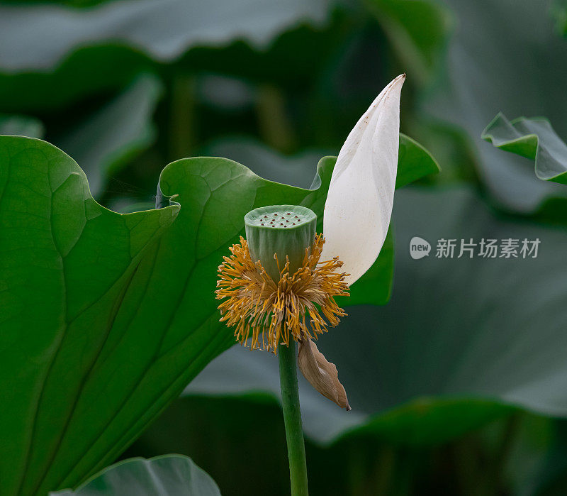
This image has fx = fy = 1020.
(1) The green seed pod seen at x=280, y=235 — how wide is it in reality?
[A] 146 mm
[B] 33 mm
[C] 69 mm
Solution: [B]
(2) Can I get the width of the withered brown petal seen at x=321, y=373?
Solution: 14 mm.
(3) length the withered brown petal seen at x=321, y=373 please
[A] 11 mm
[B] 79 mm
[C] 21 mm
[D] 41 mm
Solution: [D]
